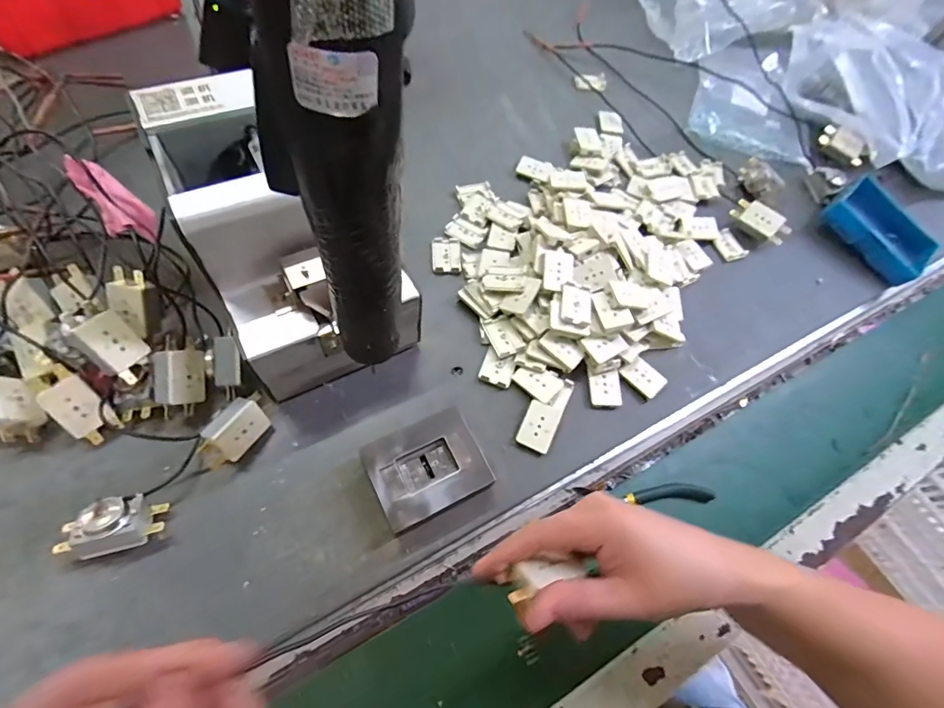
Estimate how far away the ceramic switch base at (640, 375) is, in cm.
41.3
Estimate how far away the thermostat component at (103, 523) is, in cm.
29.9
